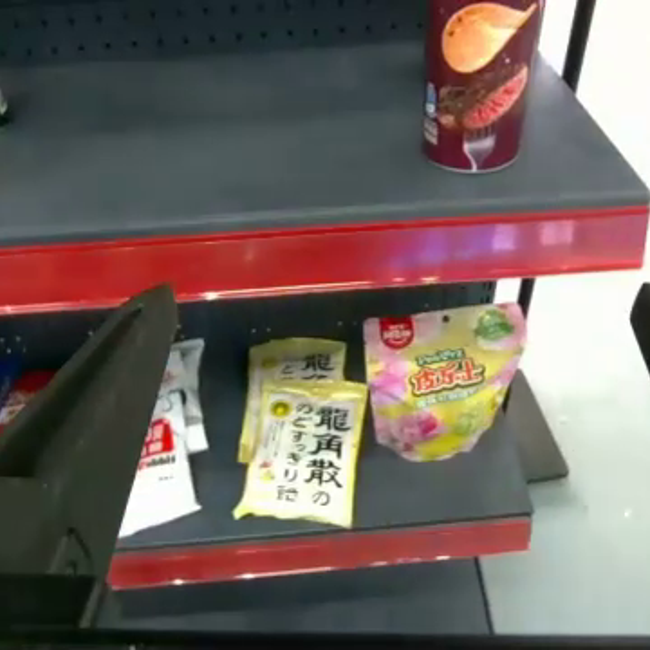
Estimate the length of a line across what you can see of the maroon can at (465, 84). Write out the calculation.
Actual size ≈ 6.0 cm
Endpoints: (426, 83), (525, 87)
Apparent size = sqrt((525 - 426)^2 + (87 - 83)^2) = 99 px
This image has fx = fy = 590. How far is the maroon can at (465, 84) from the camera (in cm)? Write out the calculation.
Depth = focal length * actual size / apparent size = 590 * 6.0 / 99 = 35.8 cm
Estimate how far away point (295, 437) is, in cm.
74.1
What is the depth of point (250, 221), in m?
0.349
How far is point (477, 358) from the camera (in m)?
0.677
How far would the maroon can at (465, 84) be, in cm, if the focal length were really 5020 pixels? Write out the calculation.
Depth = focal length * actual size / apparent size = 5020 * 6.0 / 99 = 304.2 cm
